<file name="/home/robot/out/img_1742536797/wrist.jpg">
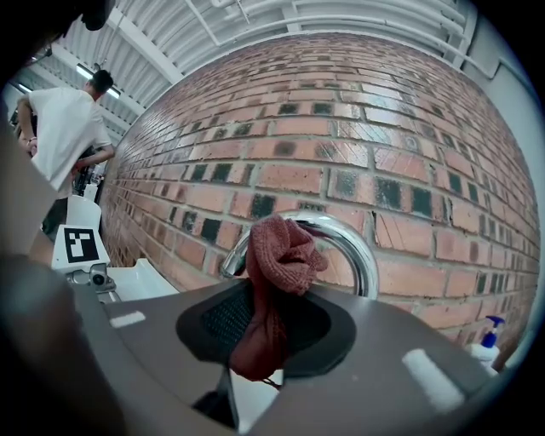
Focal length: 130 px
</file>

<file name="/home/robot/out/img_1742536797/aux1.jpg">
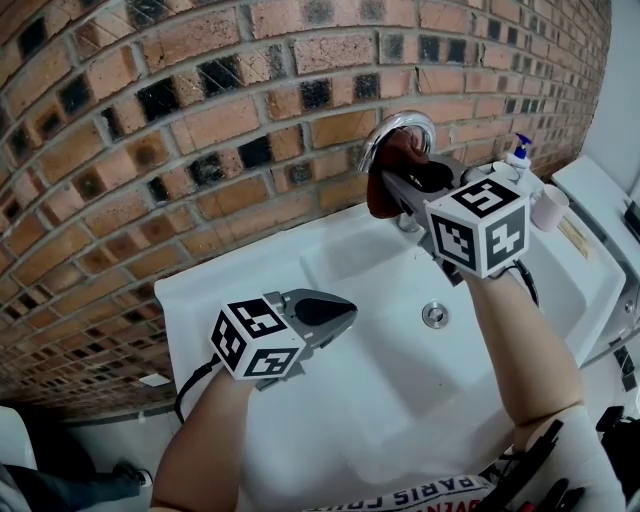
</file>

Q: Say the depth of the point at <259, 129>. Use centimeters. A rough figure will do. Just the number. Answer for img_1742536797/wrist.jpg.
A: 26
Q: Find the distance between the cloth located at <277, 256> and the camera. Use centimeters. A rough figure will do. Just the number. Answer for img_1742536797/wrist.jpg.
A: 8
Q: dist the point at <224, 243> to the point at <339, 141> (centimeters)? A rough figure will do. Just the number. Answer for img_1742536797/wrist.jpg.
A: 28
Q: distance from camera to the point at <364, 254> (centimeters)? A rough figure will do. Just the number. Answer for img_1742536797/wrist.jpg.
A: 9
